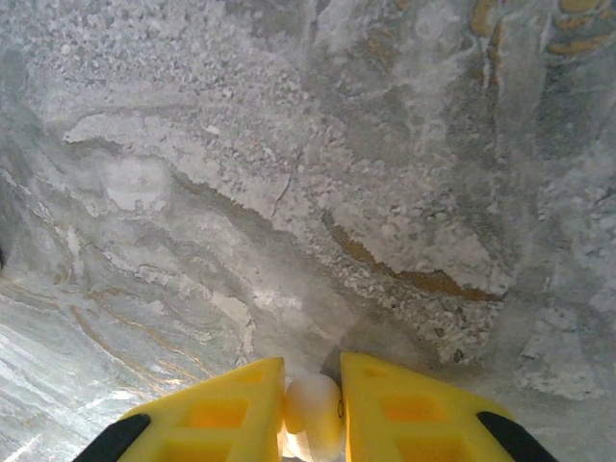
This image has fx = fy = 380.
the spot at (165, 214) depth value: 10 cm
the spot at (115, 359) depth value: 13 cm
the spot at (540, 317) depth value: 7 cm
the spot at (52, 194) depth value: 12 cm
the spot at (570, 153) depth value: 6 cm
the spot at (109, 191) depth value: 11 cm
